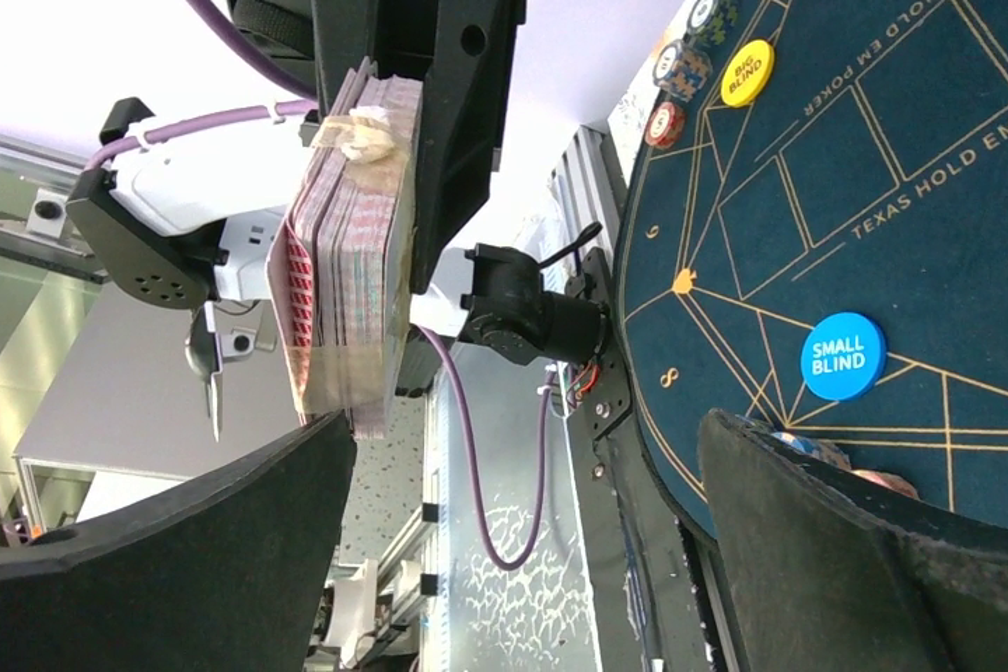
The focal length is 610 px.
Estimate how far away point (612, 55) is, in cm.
69.1
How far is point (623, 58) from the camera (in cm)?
69.4
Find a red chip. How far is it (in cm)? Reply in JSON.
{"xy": [668, 119], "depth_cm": 53.7}
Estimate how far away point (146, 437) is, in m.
2.195
